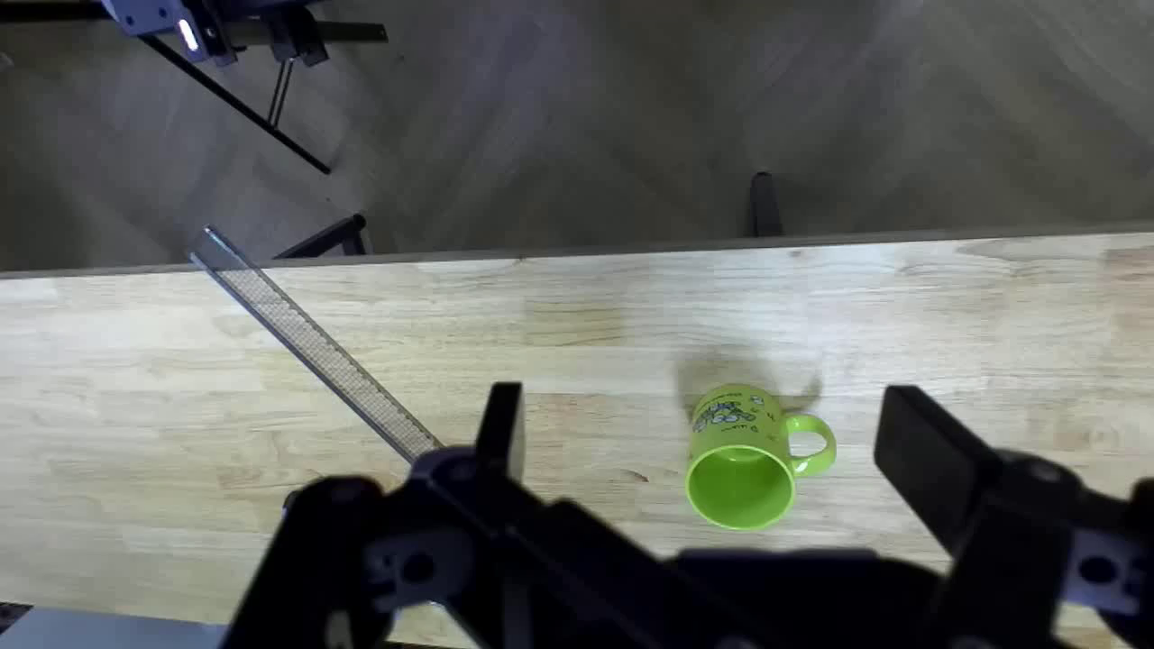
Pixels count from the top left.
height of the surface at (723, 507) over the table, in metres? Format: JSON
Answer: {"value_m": 0.077}
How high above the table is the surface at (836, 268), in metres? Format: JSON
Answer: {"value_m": 0.000}
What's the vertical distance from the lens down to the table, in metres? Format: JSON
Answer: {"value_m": 0.529}
